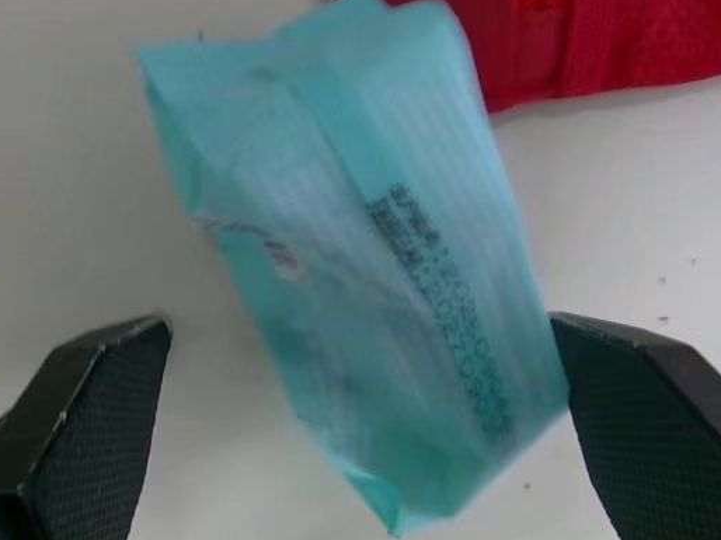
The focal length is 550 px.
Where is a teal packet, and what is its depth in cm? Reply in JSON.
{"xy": [330, 147], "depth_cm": 7.8}
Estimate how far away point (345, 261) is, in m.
0.077
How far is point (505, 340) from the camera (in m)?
0.085
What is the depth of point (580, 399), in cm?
8.8
